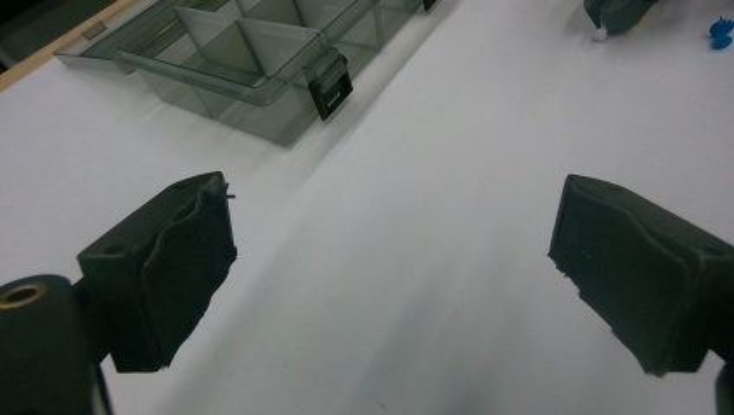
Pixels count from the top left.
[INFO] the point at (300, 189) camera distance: 189 mm
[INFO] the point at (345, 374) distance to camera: 133 mm
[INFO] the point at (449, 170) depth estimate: 179 mm
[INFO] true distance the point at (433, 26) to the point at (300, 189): 152 mm
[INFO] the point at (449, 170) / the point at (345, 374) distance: 101 mm
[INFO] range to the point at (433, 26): 253 mm
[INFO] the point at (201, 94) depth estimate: 212 mm
